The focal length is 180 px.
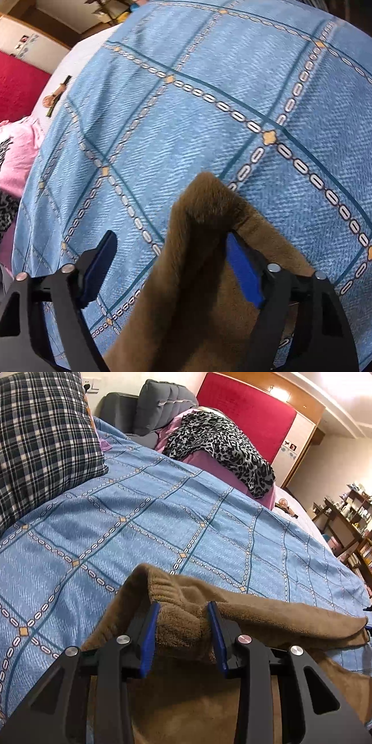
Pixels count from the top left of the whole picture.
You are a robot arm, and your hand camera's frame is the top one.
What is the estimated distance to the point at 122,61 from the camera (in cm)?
18.9

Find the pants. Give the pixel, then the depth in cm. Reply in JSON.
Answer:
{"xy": [200, 206], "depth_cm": 10.5}

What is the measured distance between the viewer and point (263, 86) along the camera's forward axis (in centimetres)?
11.8

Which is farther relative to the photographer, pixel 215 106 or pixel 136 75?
pixel 136 75

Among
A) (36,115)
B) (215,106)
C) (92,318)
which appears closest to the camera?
(215,106)

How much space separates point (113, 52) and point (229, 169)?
0.257 meters

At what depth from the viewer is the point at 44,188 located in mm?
237

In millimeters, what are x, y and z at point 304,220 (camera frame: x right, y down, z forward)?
(80, 23, 98)

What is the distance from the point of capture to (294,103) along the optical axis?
10.5 centimetres

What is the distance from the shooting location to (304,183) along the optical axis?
101mm

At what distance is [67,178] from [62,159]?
39 mm

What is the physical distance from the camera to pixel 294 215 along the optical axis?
0.101m

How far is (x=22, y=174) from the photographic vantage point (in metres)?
0.558

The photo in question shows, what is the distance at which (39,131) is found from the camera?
0.905 m

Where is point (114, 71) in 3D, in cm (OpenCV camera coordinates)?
(-9.5, -16.1, 19.2)

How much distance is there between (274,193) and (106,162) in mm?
174

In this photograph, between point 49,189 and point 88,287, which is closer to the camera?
point 88,287

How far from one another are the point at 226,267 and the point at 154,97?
17.2 centimetres
